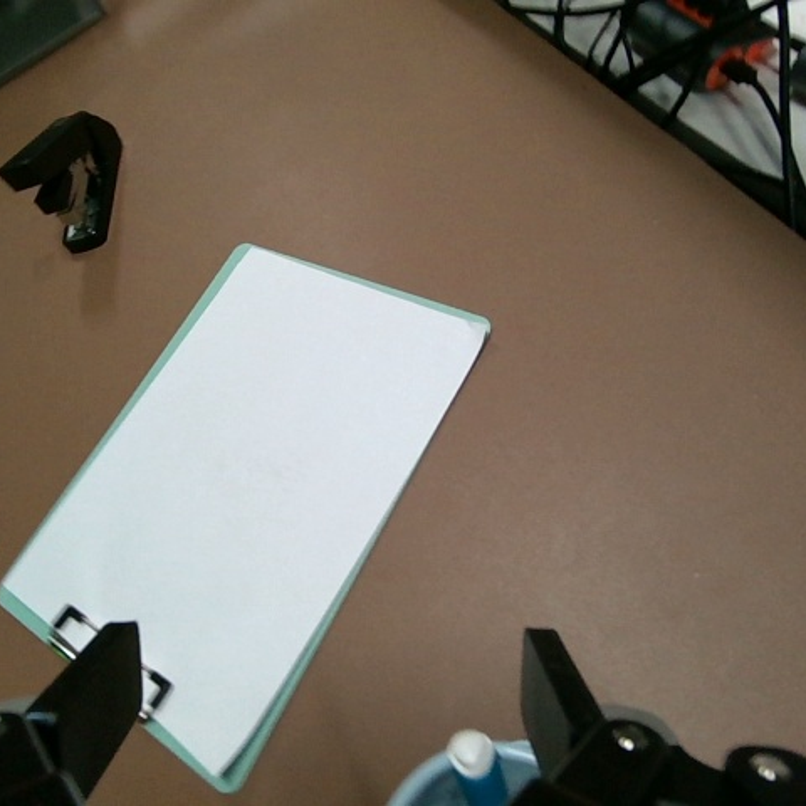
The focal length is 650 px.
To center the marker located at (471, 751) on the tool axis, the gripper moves 1.6 inches right and 2.3 inches down.
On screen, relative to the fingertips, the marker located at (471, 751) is lower.
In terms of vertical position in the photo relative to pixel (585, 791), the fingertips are further up.
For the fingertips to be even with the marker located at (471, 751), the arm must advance 1.6 inches.
